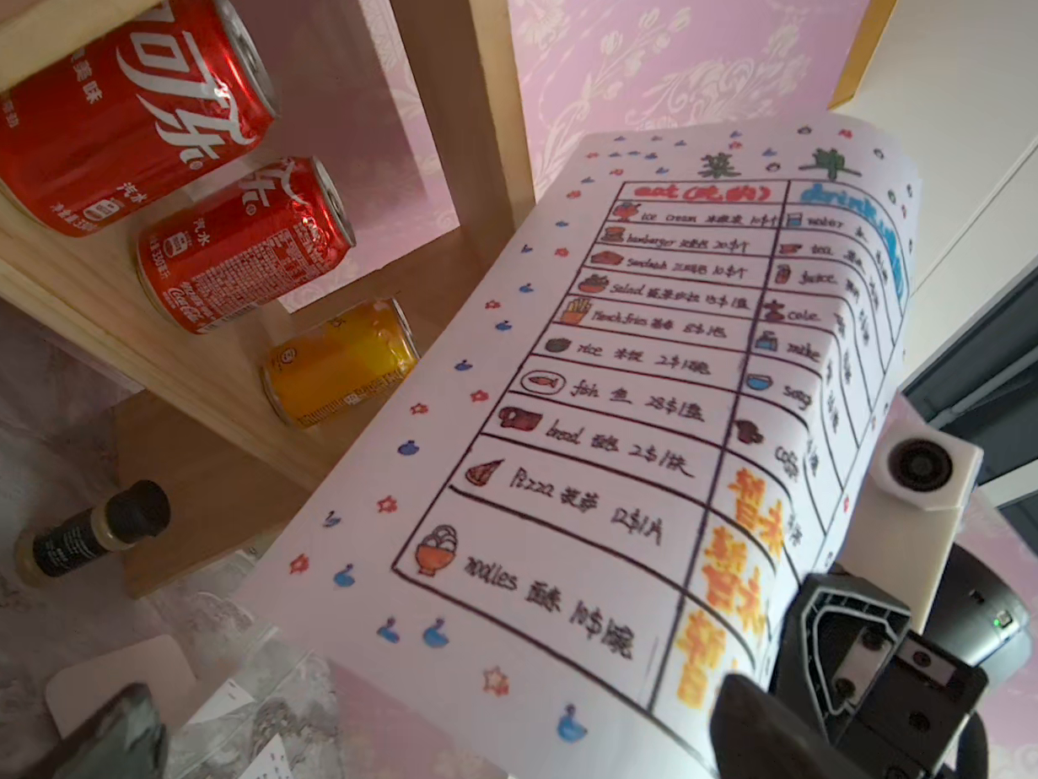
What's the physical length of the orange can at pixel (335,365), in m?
about 0.116 meters
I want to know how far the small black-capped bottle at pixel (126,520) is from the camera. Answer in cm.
about 41.8 centimeters
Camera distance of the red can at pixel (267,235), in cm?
about 30.7 centimeters
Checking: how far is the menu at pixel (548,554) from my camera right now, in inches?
about 6.1 inches
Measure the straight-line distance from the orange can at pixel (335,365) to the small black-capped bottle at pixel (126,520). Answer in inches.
about 7.3 inches
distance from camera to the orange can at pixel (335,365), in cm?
about 42.1 centimeters
